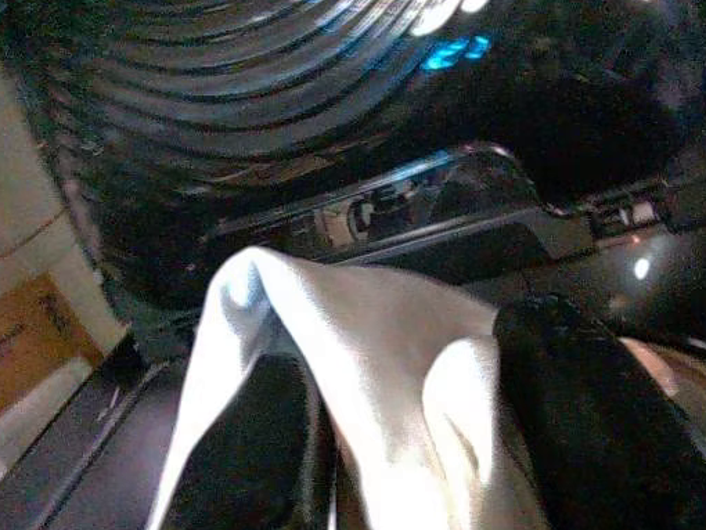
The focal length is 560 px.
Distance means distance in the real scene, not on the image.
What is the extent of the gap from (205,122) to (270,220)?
8.2 centimetres

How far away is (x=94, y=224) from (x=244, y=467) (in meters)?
0.431

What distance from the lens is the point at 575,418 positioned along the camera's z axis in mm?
63

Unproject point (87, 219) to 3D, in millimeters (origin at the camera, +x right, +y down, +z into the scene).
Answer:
(-204, -35, 445)

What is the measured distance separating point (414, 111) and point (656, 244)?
0.577 ft

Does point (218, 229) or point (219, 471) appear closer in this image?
point (219, 471)

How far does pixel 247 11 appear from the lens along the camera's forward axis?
1.230ft

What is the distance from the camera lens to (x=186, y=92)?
39.5 centimetres

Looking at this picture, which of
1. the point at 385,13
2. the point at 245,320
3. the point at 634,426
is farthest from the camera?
the point at 385,13

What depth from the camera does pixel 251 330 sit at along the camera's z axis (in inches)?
3.38

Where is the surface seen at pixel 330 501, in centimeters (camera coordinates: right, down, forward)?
(-0.3, 2.8, 6.5)

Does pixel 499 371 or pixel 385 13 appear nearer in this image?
pixel 499 371

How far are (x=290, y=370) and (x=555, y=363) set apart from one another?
0.113ft

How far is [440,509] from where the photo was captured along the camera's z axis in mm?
66

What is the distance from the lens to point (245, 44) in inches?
15.05

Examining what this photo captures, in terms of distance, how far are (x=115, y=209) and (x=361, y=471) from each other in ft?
1.364

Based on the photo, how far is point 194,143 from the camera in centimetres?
40.6

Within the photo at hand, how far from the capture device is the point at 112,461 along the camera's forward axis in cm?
43.9

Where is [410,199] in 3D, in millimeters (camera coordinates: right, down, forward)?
(40, -45, 388)

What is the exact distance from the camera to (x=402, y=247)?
0.408m

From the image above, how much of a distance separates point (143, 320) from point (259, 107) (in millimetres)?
203

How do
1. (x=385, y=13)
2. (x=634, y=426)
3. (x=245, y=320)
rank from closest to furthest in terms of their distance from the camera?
(x=634, y=426)
(x=245, y=320)
(x=385, y=13)
